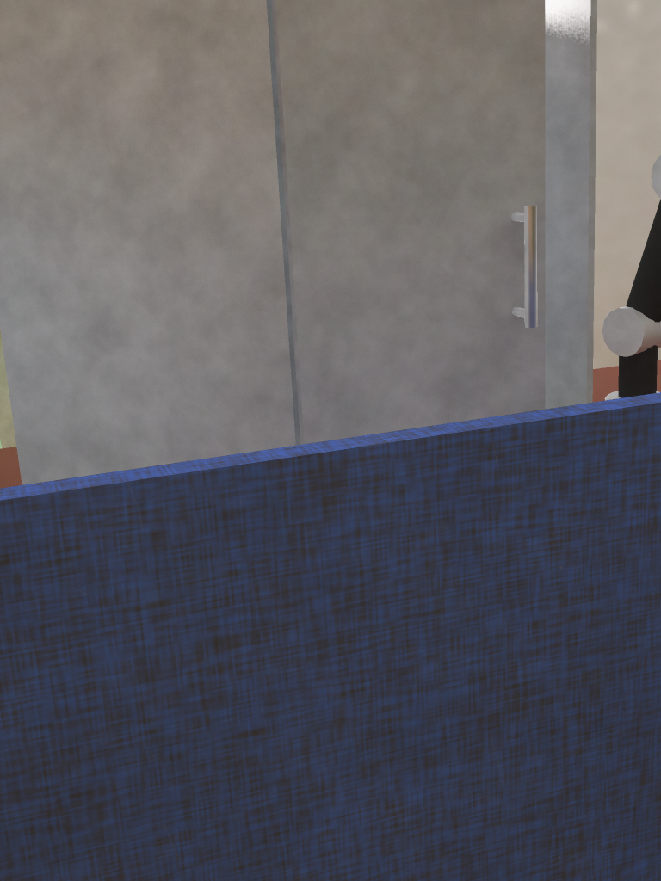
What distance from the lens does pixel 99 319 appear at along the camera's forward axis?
3.133 feet

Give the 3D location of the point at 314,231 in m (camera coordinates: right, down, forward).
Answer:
(-0.013, -0.174, 0.875)

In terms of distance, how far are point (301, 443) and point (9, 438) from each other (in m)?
3.33

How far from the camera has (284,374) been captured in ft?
2.99

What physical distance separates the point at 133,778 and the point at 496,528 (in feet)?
0.77

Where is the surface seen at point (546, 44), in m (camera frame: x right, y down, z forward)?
(0.235, -0.433, 1.146)

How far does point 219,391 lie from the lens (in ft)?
3.07

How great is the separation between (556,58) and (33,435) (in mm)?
685

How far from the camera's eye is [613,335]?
4.578 feet

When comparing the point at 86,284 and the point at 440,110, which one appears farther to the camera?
the point at 86,284

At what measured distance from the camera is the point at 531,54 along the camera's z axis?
0.89 m

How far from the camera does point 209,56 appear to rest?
855 millimetres

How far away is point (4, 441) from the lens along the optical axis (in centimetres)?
401.7

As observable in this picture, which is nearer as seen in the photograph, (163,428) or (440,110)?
(440,110)

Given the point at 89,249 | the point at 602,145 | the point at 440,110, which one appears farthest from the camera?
the point at 602,145

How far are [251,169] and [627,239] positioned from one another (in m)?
3.99

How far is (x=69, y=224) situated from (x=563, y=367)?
1.939 ft

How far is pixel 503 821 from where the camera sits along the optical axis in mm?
632

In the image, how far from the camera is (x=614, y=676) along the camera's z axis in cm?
63.4

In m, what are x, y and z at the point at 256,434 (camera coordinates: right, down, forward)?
(-0.066, -0.005, 0.935)

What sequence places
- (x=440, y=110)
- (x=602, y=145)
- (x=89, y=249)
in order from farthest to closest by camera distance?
(x=602, y=145)
(x=89, y=249)
(x=440, y=110)

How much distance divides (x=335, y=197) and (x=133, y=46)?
21.0 centimetres
